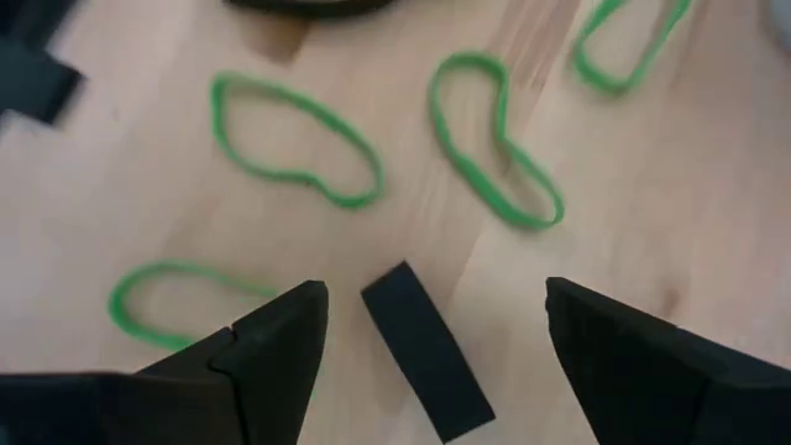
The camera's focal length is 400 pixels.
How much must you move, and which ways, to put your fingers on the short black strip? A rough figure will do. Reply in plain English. Roughly 2 mm to the left, 36 mm down and 20 mm forward.
